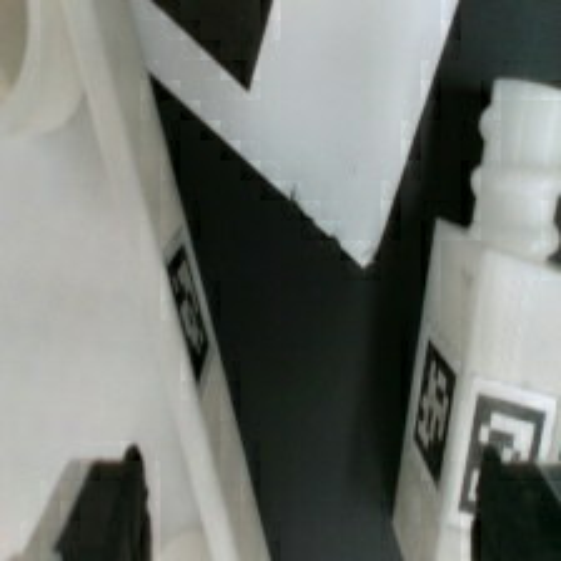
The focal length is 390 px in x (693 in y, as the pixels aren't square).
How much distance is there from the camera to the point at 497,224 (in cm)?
11.1

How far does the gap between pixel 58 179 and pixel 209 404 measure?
0.062 metres

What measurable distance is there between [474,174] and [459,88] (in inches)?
0.73

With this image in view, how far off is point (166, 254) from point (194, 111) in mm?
32

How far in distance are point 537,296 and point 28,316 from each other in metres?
0.148

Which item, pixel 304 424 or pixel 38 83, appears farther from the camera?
pixel 304 424

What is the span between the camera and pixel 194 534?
0.137 meters

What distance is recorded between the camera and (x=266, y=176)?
12.6 centimetres

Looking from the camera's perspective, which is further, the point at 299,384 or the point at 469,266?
the point at 299,384

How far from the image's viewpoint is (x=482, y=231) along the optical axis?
4.49 inches

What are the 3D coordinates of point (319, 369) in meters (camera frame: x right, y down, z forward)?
(0.012, 0.018, 0.135)

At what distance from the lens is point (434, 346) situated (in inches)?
4.88

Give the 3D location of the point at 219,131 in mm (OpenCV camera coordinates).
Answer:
(-20, -25, 123)

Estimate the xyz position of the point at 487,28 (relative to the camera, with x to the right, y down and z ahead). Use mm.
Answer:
(63, -43, 123)

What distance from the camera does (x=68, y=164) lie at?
0.121m

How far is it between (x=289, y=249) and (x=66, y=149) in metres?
0.070

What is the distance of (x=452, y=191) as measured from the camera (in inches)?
5.09

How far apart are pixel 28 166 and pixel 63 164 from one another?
11 millimetres

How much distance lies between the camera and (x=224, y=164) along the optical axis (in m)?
0.124

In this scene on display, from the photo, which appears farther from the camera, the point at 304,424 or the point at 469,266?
the point at 304,424

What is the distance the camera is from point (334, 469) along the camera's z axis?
14.0 centimetres
